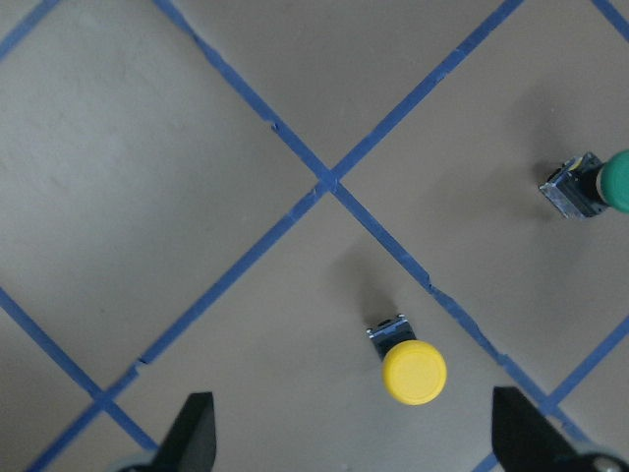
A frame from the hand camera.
Q1. Report the horizontal and vertical correction that brings the gripper in line with the cap @ [614, 174]. Use cm. No need to be exact.
A1. 17 centimetres to the right and 8 centimetres up

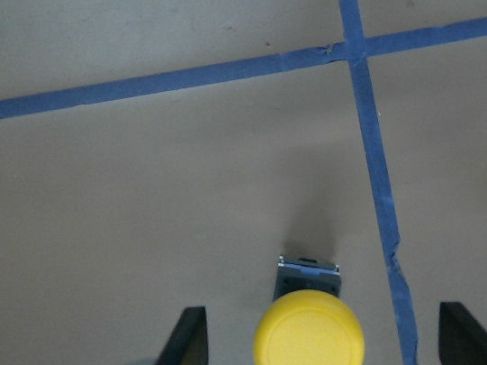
Q2. Report the horizontal and vertical correction that brings the gripper in line with the yellow button. Use cm. No need to be exact.
A2. 0 centimetres to the left and 1 centimetre down

